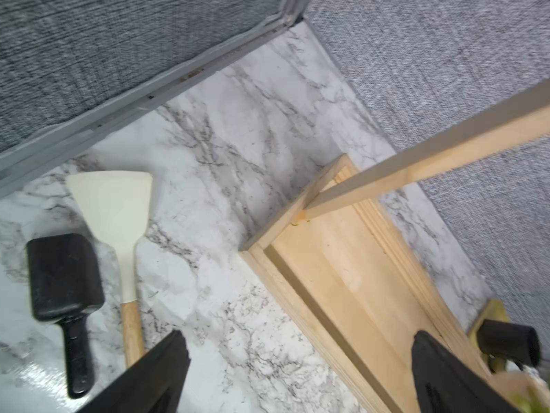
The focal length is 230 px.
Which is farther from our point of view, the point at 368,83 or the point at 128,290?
the point at 368,83

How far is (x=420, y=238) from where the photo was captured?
50.9 centimetres

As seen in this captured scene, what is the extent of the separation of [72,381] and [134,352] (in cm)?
4.8

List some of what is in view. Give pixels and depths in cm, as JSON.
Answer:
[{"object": "white spatula", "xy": [114, 207], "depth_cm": 26.5}, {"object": "black brush", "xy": [61, 276], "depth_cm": 23.4}]

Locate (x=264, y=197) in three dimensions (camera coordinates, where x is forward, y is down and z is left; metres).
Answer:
(0.367, -0.013, 0.015)

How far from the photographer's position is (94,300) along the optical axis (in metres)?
0.247

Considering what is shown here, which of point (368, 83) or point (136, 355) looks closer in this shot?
point (136, 355)

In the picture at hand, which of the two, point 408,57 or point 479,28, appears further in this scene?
point 408,57

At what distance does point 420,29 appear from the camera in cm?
41.2

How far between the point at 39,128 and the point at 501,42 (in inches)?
26.91

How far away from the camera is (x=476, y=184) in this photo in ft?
1.623

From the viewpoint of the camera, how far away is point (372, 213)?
0.412 m

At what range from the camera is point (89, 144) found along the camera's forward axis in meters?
0.288

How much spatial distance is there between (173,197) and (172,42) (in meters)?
0.221

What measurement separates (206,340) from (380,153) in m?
0.470

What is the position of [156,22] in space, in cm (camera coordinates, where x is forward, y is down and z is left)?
(31.4, -22.1, 15.1)

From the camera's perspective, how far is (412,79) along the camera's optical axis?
18.38 inches

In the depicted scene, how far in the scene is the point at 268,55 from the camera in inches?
16.68
